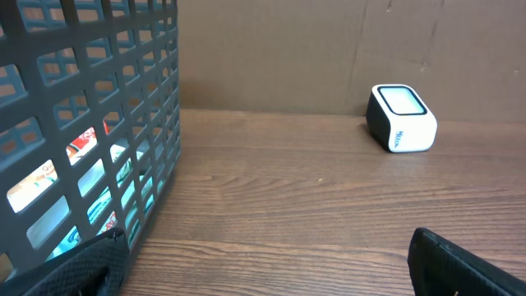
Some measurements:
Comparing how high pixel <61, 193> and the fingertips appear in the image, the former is higher.
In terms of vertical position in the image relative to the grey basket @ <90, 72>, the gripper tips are further down.
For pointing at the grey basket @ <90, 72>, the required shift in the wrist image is up.
